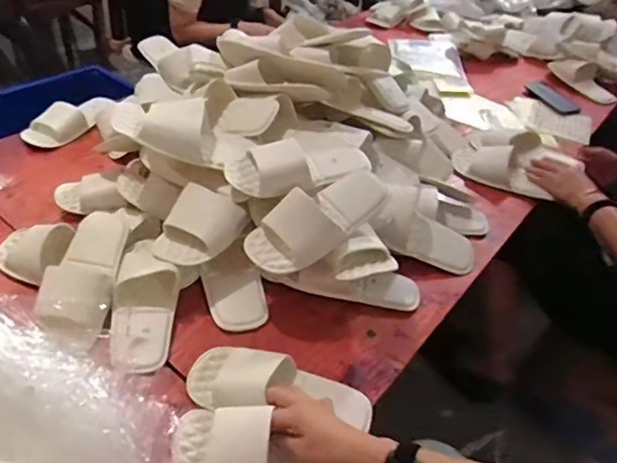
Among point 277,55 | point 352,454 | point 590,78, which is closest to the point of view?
point 352,454

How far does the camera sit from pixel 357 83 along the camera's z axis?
1024mm

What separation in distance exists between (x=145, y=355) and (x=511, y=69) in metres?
1.299

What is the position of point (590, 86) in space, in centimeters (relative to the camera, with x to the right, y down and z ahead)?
(76.1, -39.3, 146.1)

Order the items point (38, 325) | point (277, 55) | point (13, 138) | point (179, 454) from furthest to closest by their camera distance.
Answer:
point (13, 138) → point (277, 55) → point (38, 325) → point (179, 454)

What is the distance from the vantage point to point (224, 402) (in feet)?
2.118

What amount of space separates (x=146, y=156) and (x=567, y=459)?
110.2 cm

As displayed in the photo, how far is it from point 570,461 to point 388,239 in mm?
749

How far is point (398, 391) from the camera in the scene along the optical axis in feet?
3.973

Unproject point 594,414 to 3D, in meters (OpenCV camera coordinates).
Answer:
(0.611, 0.393, 1.158)

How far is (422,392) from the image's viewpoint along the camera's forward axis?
1.221 m

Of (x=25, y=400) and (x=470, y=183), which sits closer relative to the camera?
(x=25, y=400)

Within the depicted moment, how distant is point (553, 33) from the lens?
5.227 ft

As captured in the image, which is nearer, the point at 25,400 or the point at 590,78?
the point at 25,400

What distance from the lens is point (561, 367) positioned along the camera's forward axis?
1.159 m

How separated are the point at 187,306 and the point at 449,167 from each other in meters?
0.631

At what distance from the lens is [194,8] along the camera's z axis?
1.373 metres

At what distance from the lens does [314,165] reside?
2.702 ft

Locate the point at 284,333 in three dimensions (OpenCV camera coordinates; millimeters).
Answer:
(-35, 145, 752)

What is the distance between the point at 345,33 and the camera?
1.003m

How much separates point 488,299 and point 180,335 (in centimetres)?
73.3

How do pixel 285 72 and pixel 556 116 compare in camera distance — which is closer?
pixel 285 72

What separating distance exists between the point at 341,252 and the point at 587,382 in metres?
0.726
